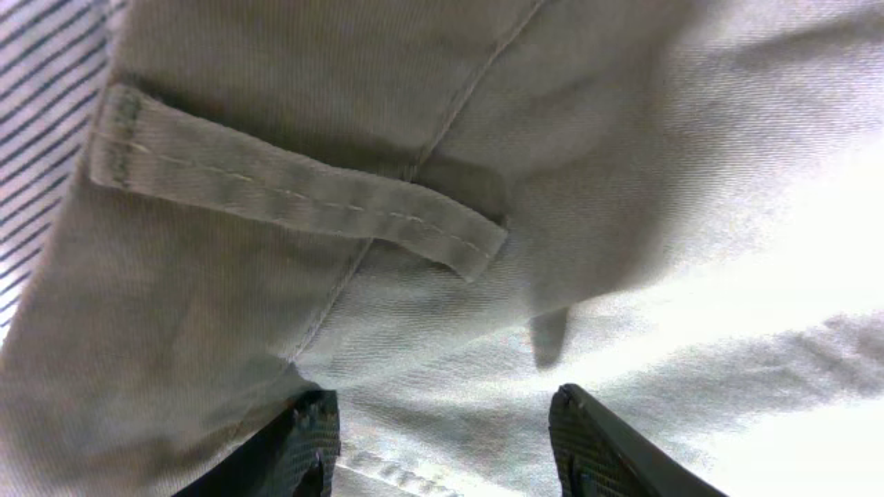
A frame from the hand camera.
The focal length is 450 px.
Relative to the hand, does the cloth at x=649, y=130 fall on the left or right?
Right for the cloth at x=649, y=130.
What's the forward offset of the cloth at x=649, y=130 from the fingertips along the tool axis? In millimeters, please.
Approx. 16mm.
